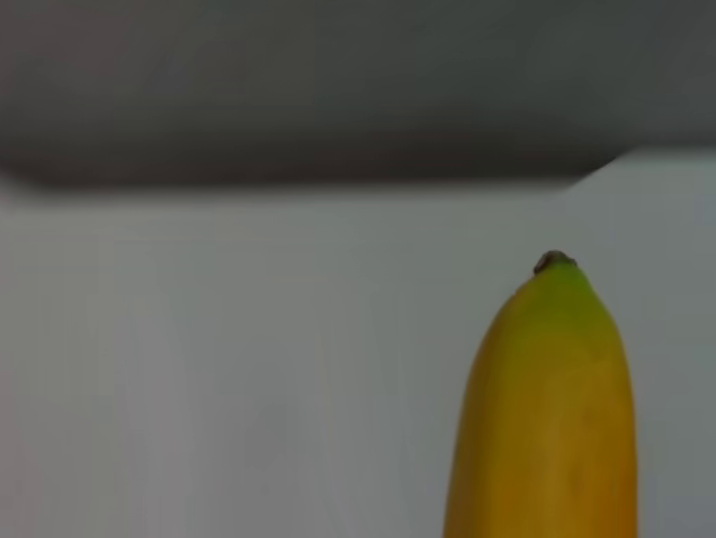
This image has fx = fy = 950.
Measure the spot at (323,162) to the white table located at (129,413), straight line. I need it in m. -> I'd say 0.219 metres.
In this picture, how far from the camera is the white table located at (129,413)? I need it in m. -> That's 0.395 metres.
In the actual world, the spot at (665,187) is how far from the spot at (10,251)? I need it in m. -> Estimated: 0.404 metres.
